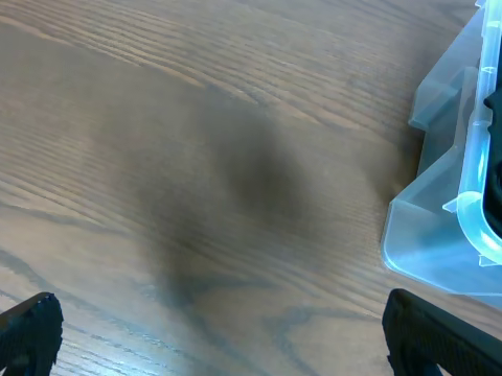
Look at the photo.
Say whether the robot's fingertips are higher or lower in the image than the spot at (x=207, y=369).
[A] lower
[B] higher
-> [B]
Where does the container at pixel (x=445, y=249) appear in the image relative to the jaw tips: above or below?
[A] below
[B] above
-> [B]
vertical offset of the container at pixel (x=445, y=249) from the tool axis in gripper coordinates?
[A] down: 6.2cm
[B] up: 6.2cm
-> [A]
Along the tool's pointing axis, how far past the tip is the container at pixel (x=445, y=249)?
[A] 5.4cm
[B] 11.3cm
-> [B]
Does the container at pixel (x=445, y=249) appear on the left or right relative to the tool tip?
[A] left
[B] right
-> [B]
